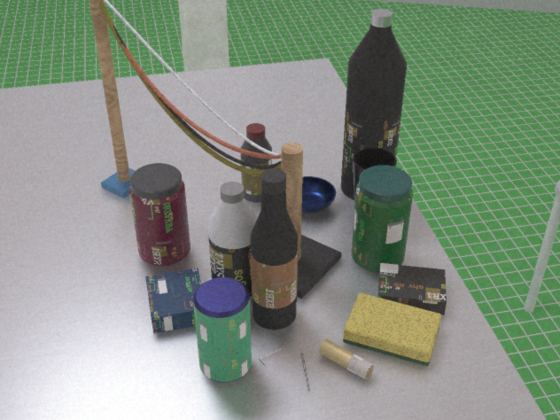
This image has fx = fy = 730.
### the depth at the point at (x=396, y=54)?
about 1056 mm

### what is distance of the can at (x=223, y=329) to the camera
about 842 mm

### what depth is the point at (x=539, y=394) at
about 1953 mm

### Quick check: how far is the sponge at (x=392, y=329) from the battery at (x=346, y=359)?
about 77 mm

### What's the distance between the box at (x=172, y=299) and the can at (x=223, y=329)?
about 157 mm

